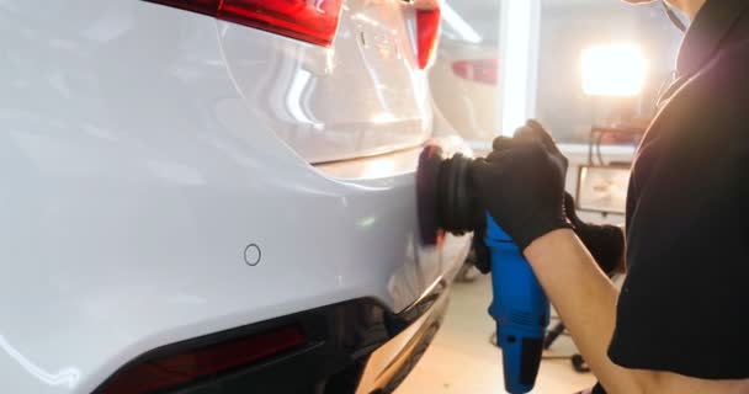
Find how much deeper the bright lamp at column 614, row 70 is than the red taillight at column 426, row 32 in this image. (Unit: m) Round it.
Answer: It's 1.4 m deeper.
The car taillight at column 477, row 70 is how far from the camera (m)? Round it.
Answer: The depth is 4.8 m.
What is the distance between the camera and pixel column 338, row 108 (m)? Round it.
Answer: I'd say 2.1 m.
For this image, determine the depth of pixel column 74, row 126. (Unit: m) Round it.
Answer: It's roughly 1.9 m from the lens.
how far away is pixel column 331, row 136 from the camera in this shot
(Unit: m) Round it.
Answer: Depth: 2.1 m.
